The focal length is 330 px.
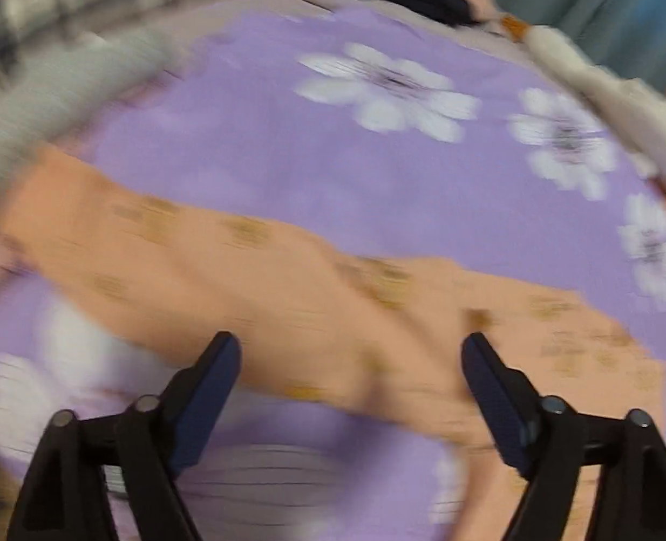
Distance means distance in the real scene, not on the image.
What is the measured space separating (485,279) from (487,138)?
246mm

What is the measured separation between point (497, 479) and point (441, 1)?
0.676 metres

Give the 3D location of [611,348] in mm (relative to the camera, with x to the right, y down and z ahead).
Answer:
(309, 95, 266)

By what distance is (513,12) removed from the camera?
795 mm

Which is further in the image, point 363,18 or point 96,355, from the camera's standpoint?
point 363,18

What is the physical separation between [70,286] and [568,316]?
0.410 meters

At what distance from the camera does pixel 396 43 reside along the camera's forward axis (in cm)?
45.6

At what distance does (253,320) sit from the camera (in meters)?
0.185

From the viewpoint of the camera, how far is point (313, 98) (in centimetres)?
31.8

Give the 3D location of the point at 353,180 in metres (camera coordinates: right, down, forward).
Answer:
(0.017, -0.076, 0.274)

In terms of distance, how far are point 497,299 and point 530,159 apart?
289 mm

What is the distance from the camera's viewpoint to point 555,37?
549mm

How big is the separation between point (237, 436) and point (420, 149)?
1.032 ft

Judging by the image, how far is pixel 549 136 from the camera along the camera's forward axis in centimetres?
43.1

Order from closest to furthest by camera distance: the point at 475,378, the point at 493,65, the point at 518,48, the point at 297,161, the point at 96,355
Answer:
1. the point at 475,378
2. the point at 96,355
3. the point at 297,161
4. the point at 493,65
5. the point at 518,48

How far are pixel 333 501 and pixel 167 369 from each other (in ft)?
0.381

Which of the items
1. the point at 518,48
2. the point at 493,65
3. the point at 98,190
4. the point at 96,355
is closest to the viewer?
the point at 96,355

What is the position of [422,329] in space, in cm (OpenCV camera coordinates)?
(5.8, 3.9, 20.8)

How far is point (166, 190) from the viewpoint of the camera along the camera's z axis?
0.697ft

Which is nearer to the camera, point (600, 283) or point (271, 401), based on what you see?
point (271, 401)

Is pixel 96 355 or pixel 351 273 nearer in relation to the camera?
pixel 96 355

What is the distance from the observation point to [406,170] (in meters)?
0.304

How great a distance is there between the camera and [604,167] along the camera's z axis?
16.90 inches
